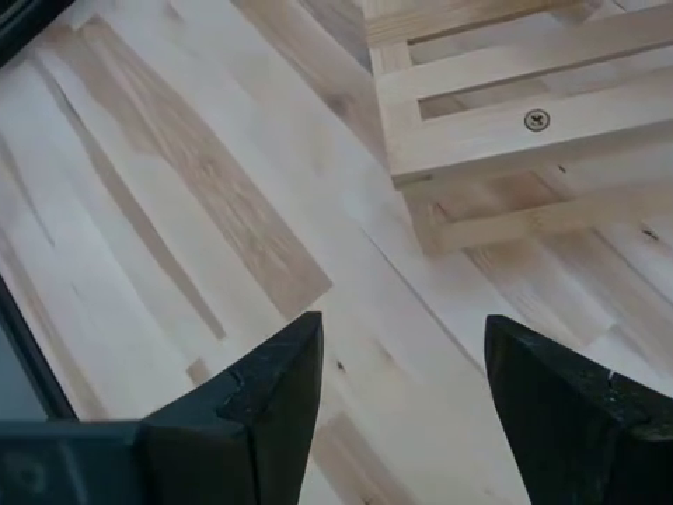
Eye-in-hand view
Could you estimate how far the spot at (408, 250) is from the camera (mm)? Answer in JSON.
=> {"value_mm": 336}
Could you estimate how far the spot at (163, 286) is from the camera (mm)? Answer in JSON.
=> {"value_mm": 387}
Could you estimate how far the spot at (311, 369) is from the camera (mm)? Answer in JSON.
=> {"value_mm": 90}
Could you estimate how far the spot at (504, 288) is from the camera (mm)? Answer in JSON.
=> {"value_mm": 313}
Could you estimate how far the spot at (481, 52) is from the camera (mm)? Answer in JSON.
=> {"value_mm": 172}
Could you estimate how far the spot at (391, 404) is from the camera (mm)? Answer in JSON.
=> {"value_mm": 319}
